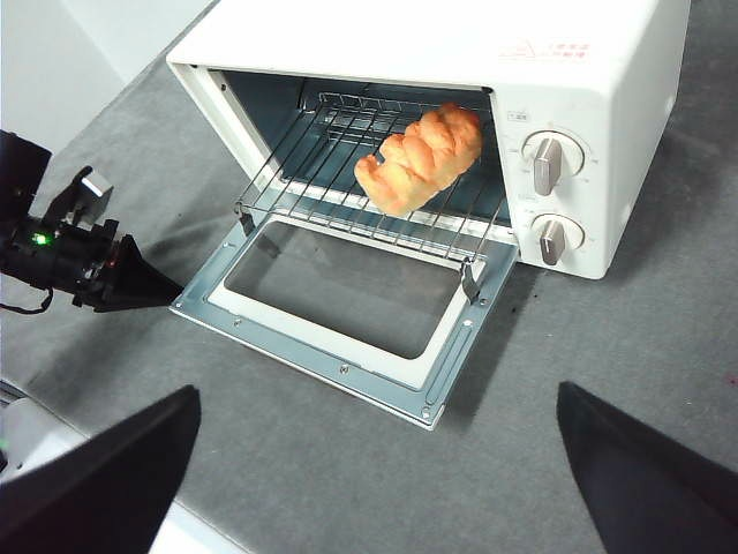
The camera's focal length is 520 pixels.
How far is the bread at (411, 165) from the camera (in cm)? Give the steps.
True size ~ 10.5 cm
Edges: (369, 197), (478, 117)
Size in the image = sqrt((478 - 369)**2 + (197 - 117)**2) = 135 px
Distance from the camera = focal length * true size / size in the image = 520 * 10.5 / 135 = 40.4 cm
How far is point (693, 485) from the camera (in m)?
0.08
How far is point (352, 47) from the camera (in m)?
0.35
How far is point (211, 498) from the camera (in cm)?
42.3
